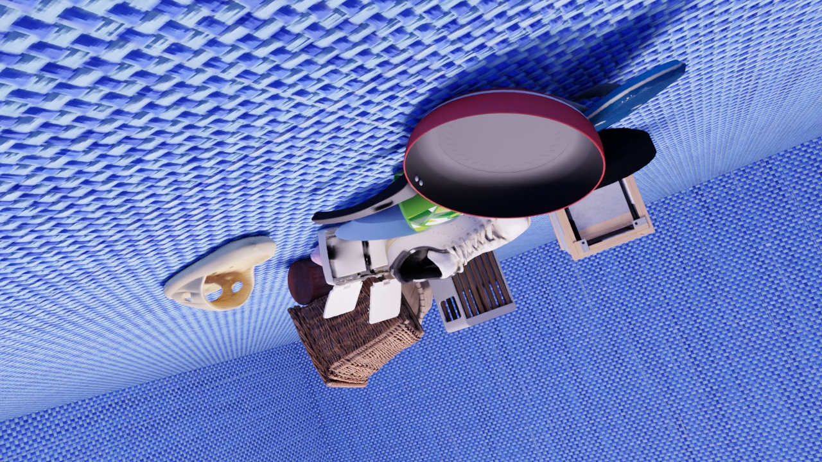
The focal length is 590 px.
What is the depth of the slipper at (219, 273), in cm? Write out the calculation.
Edges: (168, 298), (271, 238)
Actual span parallel to the image plane ≈ 18.3 cm
Span in the image = √((271 − 168)² + (298 − 238)²) = 119 px
Distance = focal length × actual span / span in the image = 590 × 18.3 / 119 = 90.7 cm
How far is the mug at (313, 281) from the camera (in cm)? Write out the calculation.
Edges: (297, 260), (316, 299)
Actual span parallel to the image plane ≈ 8.6 cm
Span in the image = √((316 − 297)² + (299 − 260)²) = 43 px
Distance = focal length × actual span / span in the image = 590 × 8.6 / 43 = 118.0 cm
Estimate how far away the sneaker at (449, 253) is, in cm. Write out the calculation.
Edges: (390, 269), (530, 219)
Actual span parallel to the image plane ≈ 23.2 cm
Span in the image = √((530 − 390)² + (269 − 219)²) = 149 px
Distance = focal length × actual span / span in the image = 590 × 23.2 / 149 = 91.9 cm
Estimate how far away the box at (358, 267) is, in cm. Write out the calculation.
Edges: (335, 226), (335, 316)
Actual span parallel to the image plane ≈ 15.1 cm
Span in the image = 316 − 226 = 90 px
Distance = focal length × actual span / span in the image = 590 × 15.1 / 90 = 99.0 cm
